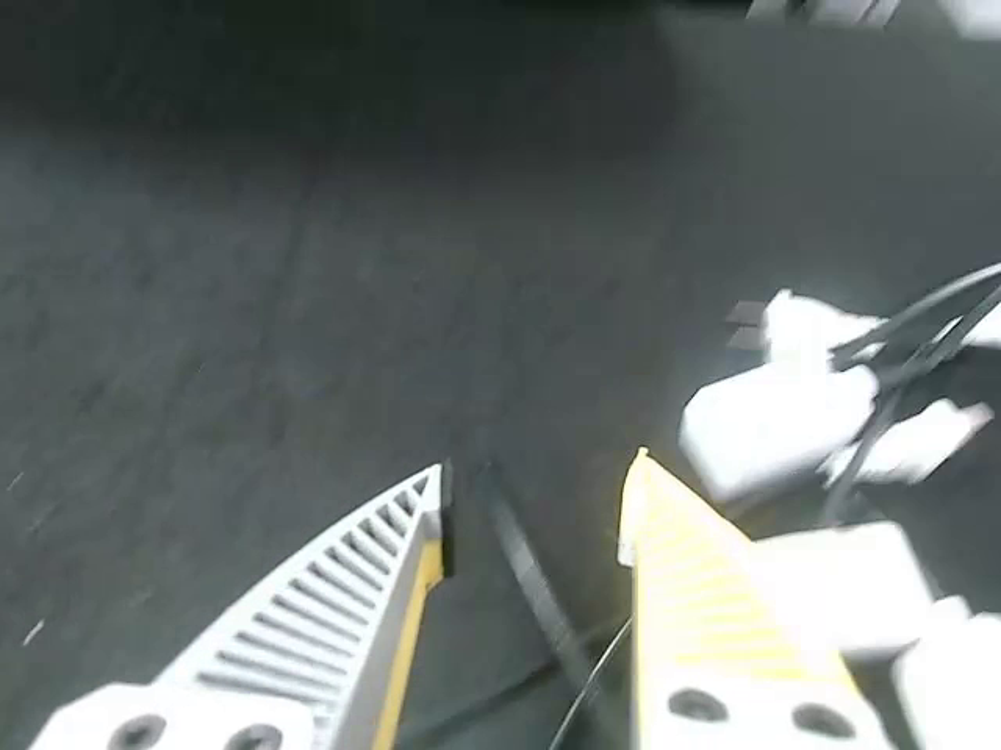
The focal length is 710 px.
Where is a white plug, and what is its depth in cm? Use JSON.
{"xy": [762, 425], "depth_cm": 22.4}
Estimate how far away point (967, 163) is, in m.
0.332
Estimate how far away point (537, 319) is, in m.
0.268
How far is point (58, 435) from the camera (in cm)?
23.2
